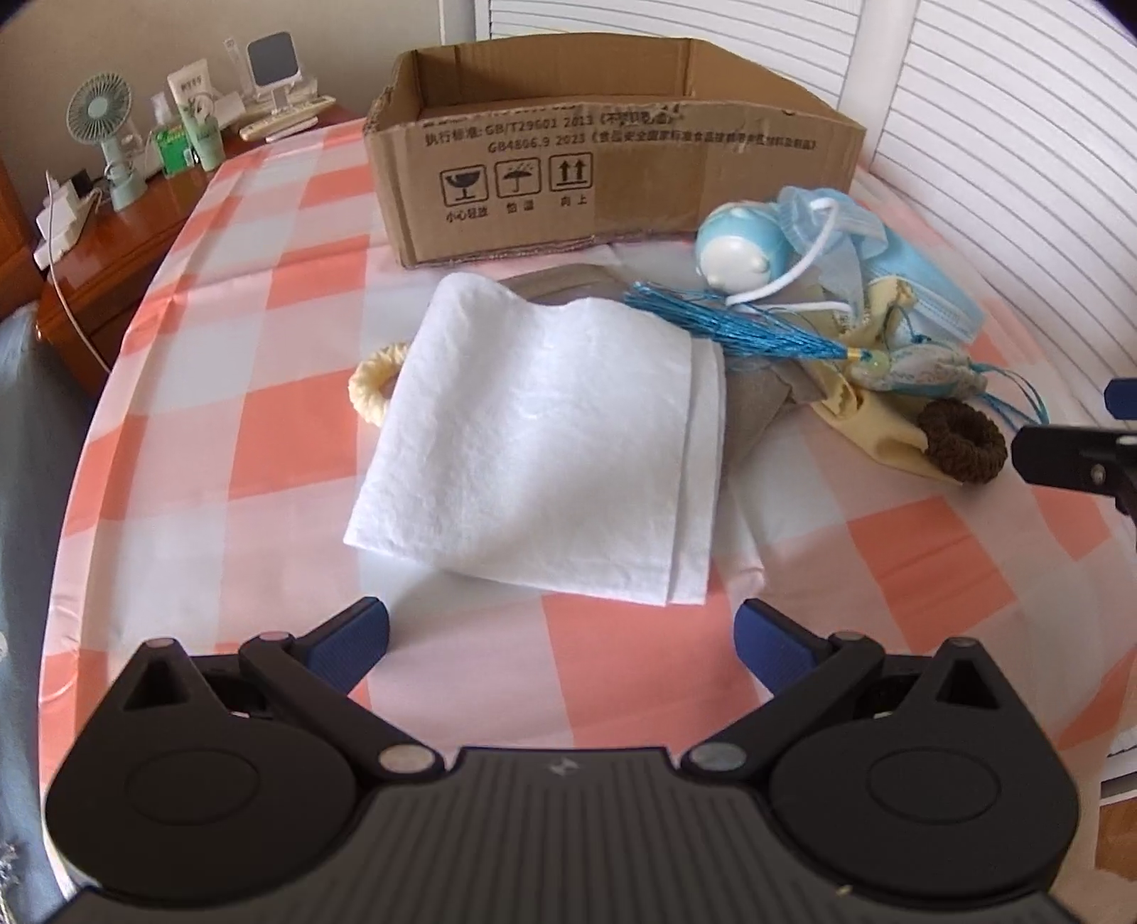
Width-wise, the white towel at pixel (534, 450) comes in at 104 millimeters.
Going straight from the small blue-white plush at pixel (744, 248) to the cardboard box at pixel (534, 142) covers 102 millimeters.
